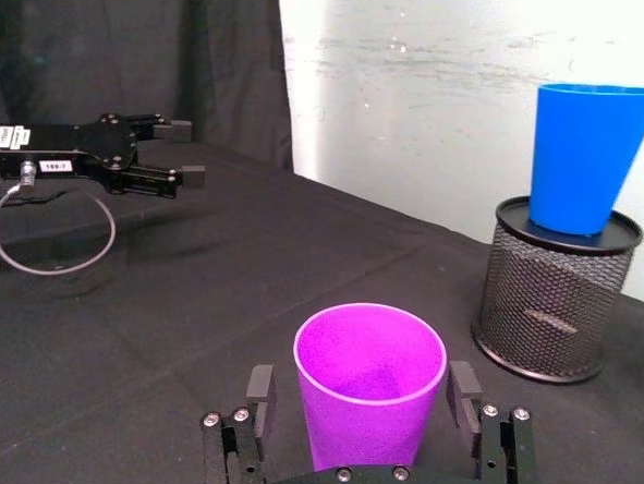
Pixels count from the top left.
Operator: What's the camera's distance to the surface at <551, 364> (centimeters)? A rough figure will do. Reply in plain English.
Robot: From where the picture was taken, the surface at <551, 364> is about 27 centimeters away.
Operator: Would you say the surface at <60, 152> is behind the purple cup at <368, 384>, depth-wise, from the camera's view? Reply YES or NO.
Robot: YES.
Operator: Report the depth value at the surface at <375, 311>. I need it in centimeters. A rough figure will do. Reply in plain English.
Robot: The camera is separated from the surface at <375, 311> by 20 centimeters.
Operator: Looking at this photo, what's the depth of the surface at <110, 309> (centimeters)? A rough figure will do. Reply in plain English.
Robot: The surface at <110, 309> sits 34 centimeters from the camera.
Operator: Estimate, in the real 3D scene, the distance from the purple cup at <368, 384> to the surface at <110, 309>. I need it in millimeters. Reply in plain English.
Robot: As the crow flies, the purple cup at <368, 384> to the surface at <110, 309> is 229 millimeters.
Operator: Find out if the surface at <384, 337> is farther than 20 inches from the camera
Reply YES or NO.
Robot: NO.
